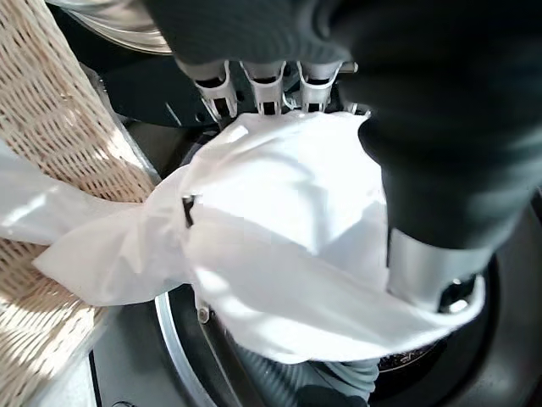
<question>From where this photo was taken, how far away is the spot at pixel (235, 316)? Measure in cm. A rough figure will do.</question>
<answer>10 centimetres</answer>
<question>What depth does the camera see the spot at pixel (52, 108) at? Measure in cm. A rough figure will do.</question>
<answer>20 centimetres</answer>
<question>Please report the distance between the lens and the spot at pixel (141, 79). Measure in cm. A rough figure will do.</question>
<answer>30 centimetres</answer>
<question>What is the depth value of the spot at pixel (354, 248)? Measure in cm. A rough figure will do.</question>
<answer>12 centimetres</answer>
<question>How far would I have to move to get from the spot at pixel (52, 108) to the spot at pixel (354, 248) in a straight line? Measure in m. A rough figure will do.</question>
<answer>0.23 metres</answer>
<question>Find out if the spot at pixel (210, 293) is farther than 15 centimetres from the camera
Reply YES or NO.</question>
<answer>NO</answer>
